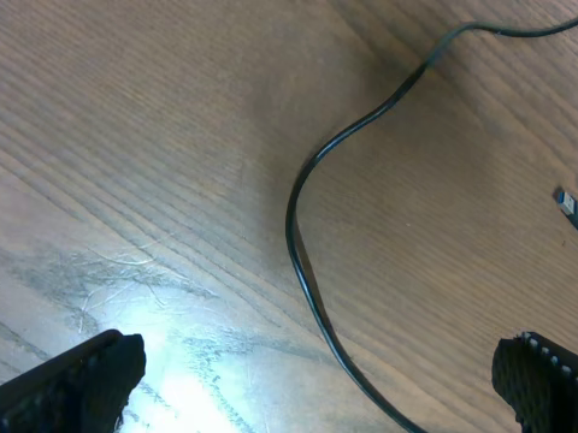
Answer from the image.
(1) How far is the small plug at (577, 215) displaced sideways from the gripper fingers?
Solution: I'd say 18.3cm to the right.
(2) In the direction the gripper is pointing, how far off is the small plug at (577, 215)?
Solution: About 17.9cm along the axis.
